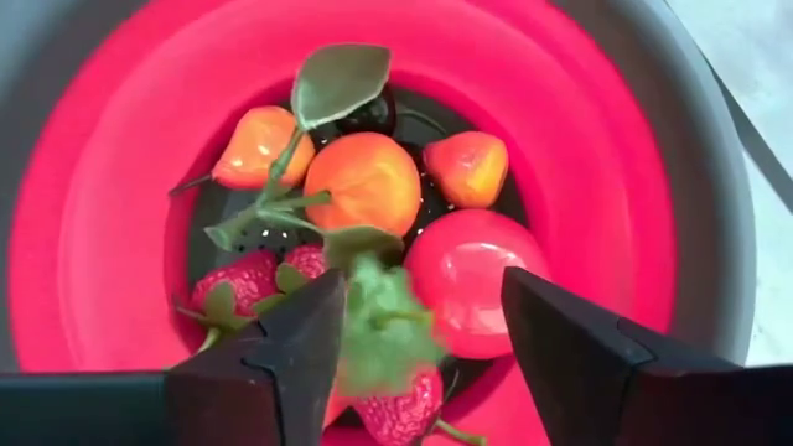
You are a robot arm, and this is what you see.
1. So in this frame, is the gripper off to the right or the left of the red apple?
Left
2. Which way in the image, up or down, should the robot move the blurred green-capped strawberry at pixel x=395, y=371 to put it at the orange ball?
Up
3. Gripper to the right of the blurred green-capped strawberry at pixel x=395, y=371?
Yes
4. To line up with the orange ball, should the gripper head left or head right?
Left
